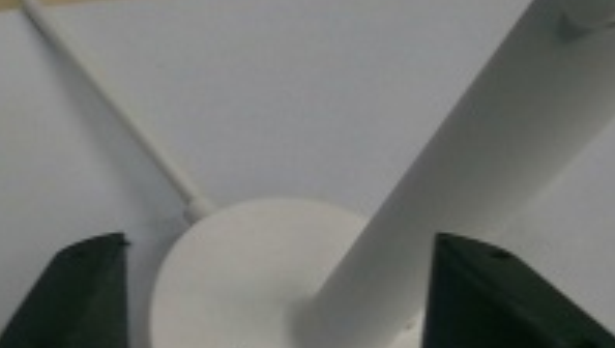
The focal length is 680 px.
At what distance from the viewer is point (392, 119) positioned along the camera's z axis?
12.18 inches

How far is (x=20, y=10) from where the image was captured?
264mm

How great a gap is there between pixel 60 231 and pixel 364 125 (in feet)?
0.471

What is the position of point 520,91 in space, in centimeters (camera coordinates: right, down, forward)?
(3.4, -1.3, 11.6)

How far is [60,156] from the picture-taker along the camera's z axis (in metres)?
0.223

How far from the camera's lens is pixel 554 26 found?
0.109m

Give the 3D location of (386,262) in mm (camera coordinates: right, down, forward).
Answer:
(16, 19, 145)

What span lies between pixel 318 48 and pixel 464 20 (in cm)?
10.9

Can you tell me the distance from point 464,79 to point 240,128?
13.7 cm

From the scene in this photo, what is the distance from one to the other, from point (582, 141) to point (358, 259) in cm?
5.3

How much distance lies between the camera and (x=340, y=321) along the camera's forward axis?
0.161 m

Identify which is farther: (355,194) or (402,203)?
(355,194)

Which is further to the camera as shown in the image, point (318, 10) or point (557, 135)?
point (318, 10)

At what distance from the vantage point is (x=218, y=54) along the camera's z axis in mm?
293

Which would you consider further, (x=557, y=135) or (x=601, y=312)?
(x=601, y=312)

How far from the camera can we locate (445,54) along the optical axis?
363 mm

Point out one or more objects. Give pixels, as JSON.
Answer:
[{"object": "white cord", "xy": [82, 66]}]

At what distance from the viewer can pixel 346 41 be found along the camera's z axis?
1.102ft
